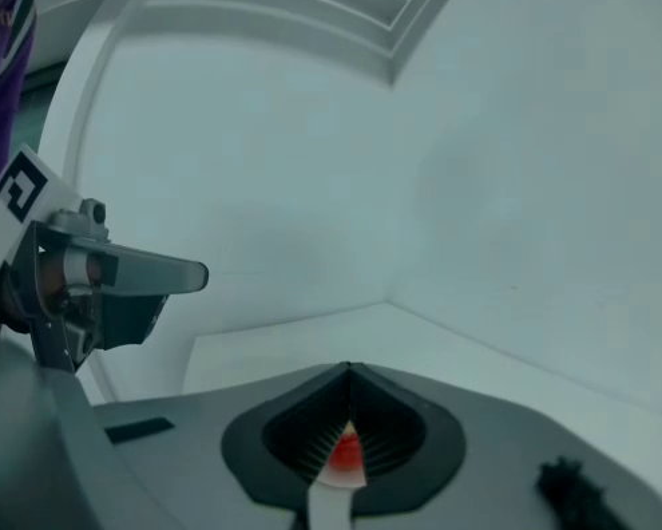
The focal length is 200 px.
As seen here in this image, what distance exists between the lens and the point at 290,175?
0.53 m

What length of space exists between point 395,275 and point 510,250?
38.8 cm

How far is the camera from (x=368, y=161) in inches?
24.16

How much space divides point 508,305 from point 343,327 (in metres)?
0.41

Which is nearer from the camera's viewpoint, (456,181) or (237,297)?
(456,181)

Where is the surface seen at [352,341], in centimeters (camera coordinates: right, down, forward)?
(4.9, 18.4, 46.3)

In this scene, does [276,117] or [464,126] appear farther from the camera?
[276,117]

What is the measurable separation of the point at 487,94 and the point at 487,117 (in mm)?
64

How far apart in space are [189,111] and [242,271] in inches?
17.35

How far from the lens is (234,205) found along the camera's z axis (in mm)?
482

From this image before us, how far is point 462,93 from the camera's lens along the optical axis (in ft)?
1.21

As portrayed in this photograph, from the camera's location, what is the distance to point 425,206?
0.54 meters

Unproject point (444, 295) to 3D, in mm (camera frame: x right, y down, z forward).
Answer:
(311, 85, 502)

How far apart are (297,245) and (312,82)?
1.669ft

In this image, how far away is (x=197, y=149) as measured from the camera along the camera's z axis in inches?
16.48

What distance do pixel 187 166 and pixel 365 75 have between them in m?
0.65

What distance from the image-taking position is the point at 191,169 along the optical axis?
1.390 feet

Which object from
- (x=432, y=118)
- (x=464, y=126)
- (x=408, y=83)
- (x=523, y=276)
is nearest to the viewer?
(x=523, y=276)

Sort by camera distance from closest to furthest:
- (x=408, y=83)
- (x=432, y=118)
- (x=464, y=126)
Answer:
1. (x=464, y=126)
2. (x=432, y=118)
3. (x=408, y=83)

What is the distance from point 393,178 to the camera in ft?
2.12

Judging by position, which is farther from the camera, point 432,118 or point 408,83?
point 408,83

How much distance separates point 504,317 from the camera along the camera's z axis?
350 millimetres

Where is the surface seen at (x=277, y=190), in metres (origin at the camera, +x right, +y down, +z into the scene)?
(-0.145, -0.197, 0.519)
